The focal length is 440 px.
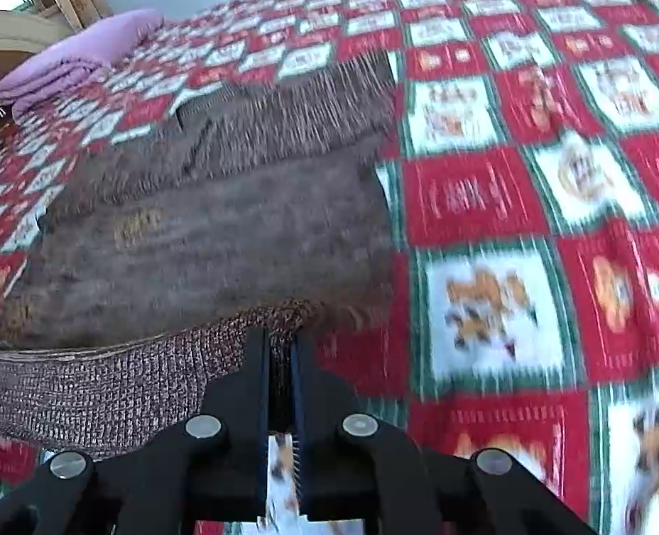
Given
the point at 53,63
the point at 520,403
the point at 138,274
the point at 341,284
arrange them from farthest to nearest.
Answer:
the point at 53,63 → the point at 138,274 → the point at 341,284 → the point at 520,403

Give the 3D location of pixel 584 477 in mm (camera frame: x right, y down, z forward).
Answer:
(119, 98, 159)

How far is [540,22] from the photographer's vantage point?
1.523 feet

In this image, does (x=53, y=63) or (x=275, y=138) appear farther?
(x=53, y=63)

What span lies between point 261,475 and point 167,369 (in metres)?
0.095

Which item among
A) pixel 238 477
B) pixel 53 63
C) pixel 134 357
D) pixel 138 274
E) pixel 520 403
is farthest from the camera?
pixel 53 63

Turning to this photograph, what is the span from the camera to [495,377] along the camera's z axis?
20.8 centimetres

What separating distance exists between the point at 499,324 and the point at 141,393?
0.593ft

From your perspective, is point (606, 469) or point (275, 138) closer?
point (606, 469)

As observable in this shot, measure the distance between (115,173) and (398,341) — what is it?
1.394 ft

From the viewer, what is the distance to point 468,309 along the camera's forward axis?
0.238 meters

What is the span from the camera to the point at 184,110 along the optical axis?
0.567 meters

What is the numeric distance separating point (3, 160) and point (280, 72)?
75.4cm

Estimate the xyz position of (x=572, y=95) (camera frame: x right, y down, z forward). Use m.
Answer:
(0.232, -0.151, 0.338)

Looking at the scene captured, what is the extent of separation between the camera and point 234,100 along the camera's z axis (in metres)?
0.533

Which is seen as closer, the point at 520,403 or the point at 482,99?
the point at 520,403

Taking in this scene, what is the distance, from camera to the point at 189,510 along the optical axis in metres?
0.060

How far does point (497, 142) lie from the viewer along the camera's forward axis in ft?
1.063

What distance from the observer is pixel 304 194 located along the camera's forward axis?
0.340 metres

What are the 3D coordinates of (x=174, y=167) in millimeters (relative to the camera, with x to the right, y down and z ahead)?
(-172, -111, 456)

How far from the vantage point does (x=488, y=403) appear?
0.661ft

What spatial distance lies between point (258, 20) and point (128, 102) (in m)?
0.365

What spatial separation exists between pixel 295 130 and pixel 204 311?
0.215m
